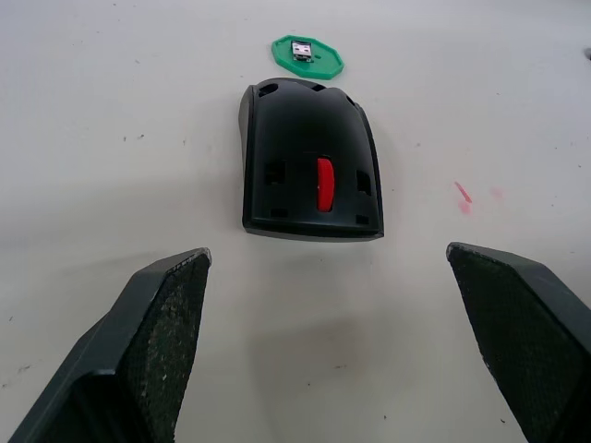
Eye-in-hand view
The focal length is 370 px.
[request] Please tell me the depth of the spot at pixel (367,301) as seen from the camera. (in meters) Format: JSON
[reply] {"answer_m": 0.13}
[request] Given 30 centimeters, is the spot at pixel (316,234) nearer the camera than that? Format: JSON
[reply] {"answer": true}
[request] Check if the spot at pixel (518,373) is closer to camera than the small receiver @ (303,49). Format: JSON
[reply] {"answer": true}
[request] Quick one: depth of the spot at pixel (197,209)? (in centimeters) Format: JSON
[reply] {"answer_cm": 13}
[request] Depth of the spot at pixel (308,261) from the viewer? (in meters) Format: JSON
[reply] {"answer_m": 0.14}
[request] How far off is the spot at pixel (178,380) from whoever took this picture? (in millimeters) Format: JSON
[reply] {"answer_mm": 75}
